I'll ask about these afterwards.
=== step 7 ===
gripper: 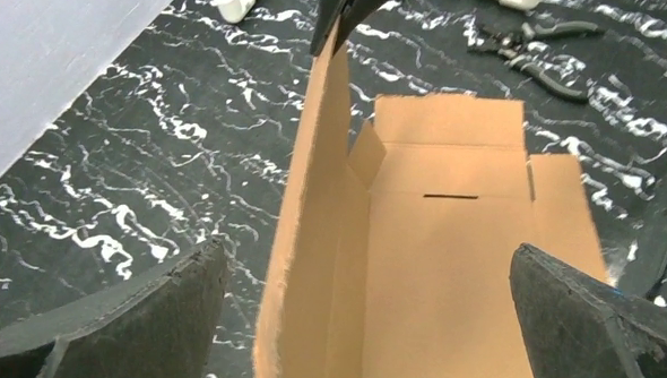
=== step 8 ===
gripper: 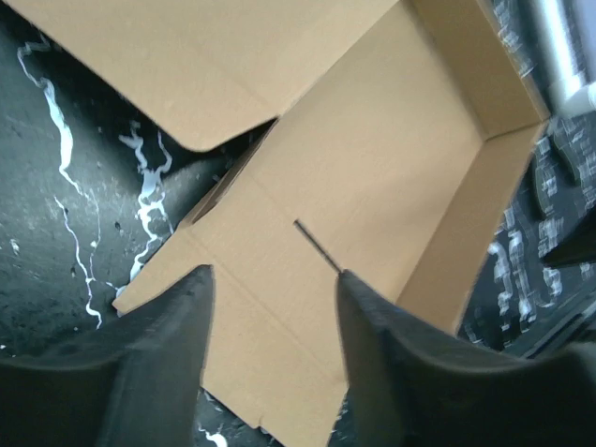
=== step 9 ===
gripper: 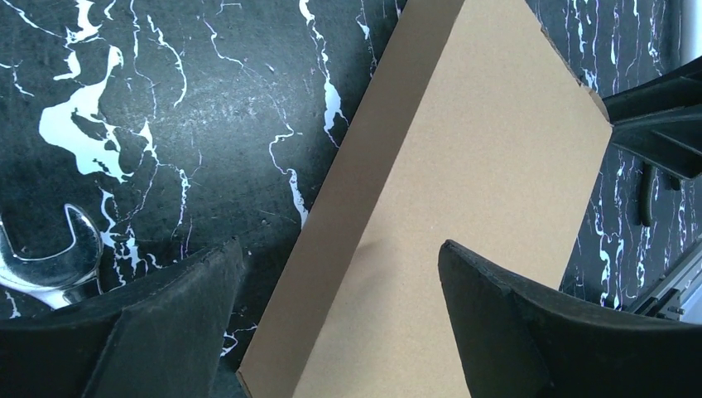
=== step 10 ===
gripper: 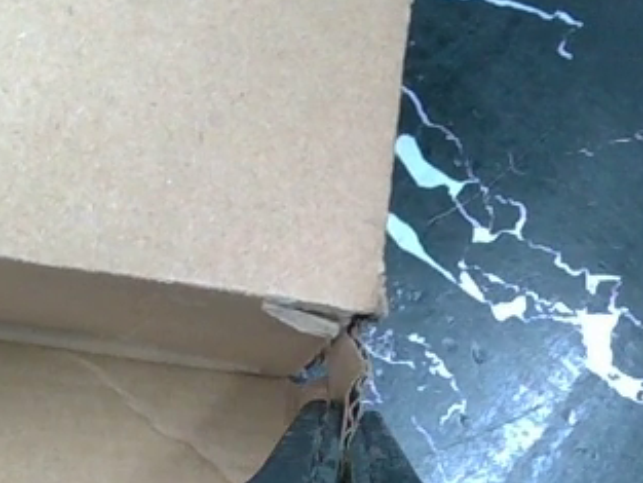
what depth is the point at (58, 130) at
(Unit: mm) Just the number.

128

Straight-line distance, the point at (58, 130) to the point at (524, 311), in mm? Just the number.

106

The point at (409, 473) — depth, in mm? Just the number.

107

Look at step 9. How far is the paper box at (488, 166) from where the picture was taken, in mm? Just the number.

201

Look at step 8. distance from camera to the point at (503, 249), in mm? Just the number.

452

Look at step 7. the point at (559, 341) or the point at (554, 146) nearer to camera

point at (559, 341)

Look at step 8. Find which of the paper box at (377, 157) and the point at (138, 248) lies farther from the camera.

paper box at (377, 157)

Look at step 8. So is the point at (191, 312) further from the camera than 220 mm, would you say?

No

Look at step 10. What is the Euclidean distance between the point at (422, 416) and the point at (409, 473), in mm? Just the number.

74

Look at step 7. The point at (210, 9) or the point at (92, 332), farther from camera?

point at (210, 9)

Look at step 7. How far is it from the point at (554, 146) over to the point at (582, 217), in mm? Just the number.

93

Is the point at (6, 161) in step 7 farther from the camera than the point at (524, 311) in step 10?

Yes

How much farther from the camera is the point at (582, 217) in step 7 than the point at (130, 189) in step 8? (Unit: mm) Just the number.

272

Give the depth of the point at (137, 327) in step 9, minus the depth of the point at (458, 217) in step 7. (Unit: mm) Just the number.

-453

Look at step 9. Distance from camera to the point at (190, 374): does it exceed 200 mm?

No

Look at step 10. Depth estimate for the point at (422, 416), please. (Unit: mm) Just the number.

180

